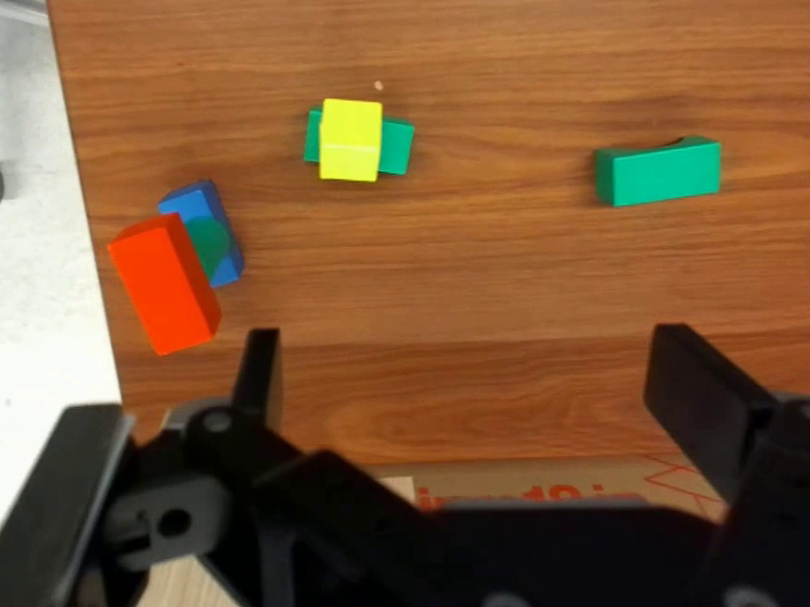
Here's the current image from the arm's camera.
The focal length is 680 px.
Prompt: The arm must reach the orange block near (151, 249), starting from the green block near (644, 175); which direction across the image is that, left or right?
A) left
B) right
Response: A

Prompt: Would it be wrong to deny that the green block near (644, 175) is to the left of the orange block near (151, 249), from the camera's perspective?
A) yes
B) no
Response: B

